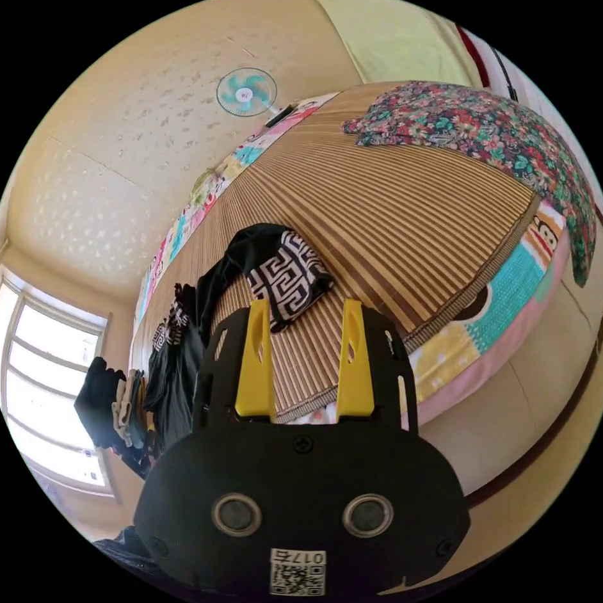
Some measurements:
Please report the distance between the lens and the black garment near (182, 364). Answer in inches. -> 13.5
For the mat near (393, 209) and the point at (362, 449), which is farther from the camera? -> mat near (393, 209)
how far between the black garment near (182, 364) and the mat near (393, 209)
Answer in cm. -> 49.3
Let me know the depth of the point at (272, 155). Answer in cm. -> 53.8
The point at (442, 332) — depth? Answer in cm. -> 12.7
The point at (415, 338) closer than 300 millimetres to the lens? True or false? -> True.
